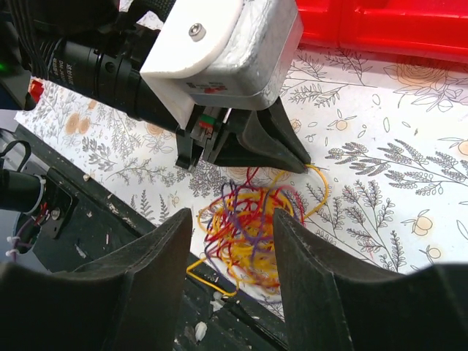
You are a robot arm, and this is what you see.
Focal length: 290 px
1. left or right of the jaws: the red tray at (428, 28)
right
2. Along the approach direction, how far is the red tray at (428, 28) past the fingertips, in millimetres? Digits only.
119
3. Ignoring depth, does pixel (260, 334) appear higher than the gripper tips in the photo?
no
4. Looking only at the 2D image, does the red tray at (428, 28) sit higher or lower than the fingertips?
higher
